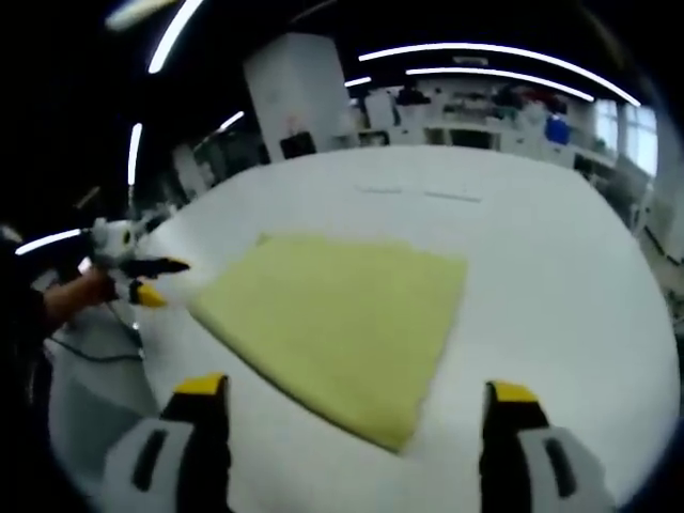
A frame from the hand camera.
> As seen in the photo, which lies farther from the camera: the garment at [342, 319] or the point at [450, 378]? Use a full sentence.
Between the point at [450, 378] and the garment at [342, 319], the one that lies farther from the camera is the garment at [342, 319].
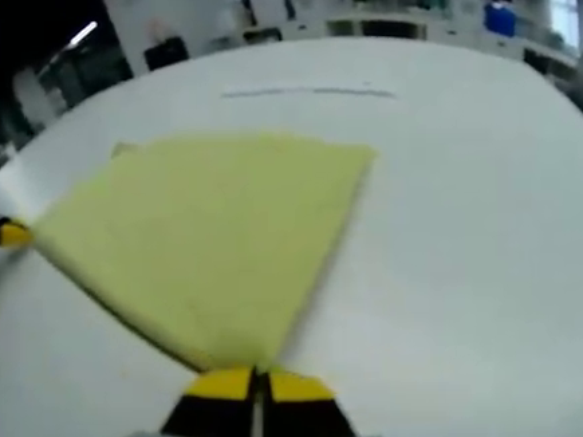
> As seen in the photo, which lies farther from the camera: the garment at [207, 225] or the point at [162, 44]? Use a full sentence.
Between the point at [162, 44] and the garment at [207, 225], the one that lies farther from the camera is the point at [162, 44].
